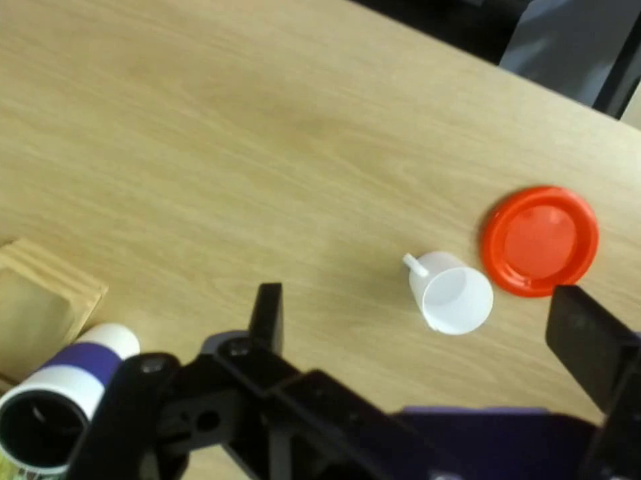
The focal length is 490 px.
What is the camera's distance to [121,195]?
552 mm

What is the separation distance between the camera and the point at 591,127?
543 mm

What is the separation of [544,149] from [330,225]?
0.837 feet

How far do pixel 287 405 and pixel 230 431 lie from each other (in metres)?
0.034

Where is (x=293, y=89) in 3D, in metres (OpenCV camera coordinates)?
(-0.029, -0.163, 0.529)

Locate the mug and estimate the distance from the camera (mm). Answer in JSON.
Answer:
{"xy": [455, 300], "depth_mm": 504}

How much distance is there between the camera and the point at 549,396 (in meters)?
0.617

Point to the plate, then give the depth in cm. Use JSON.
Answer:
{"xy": [539, 241], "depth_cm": 56.5}

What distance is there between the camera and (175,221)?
0.559 m

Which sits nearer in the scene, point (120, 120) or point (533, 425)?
point (533, 425)

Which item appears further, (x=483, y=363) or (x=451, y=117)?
(x=483, y=363)

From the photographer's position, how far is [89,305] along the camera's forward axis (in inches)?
21.28

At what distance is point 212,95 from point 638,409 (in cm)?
51.0

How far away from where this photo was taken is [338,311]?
584 mm

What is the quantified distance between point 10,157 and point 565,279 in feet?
2.098

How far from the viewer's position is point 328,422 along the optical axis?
8.4cm

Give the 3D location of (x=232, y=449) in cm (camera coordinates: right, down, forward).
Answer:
(-2.0, 4.9, 11.4)

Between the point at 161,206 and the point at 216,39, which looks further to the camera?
the point at 161,206

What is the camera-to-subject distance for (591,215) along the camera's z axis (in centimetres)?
55.3
